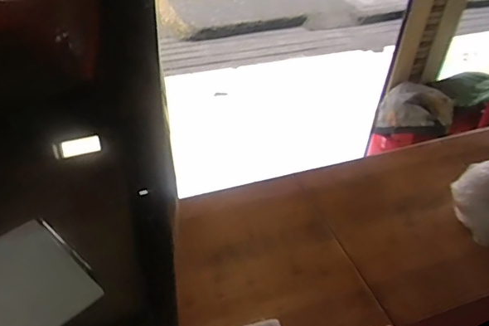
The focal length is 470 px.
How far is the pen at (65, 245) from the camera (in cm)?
57.4
